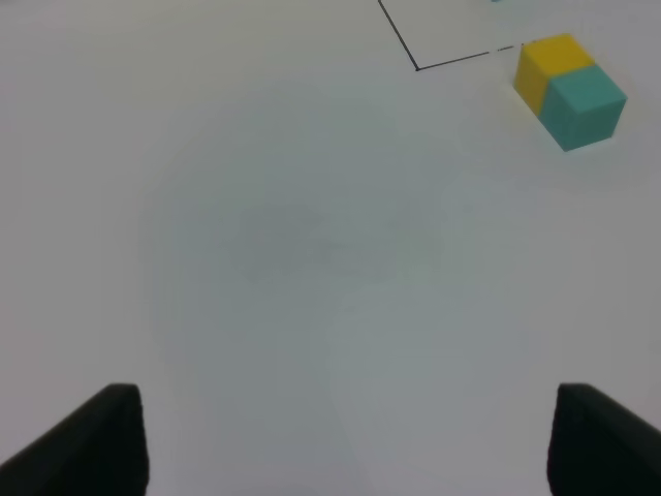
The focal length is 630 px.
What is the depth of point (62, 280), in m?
0.335
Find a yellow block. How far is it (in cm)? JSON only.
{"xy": [556, 56], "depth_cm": 38.5}
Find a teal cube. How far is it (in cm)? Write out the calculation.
Location: (584, 102)
Endpoints: (571, 73), (593, 141)
Size in pixels = sqrt((593 - 571)**2 + (141 - 73)**2) = 71 px
True size ~ 4.2 cm
Distance = focal length * true size / size in pixels = 630 * 4.2 / 71 = 37.3 cm
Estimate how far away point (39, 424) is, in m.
0.282
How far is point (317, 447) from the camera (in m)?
0.266
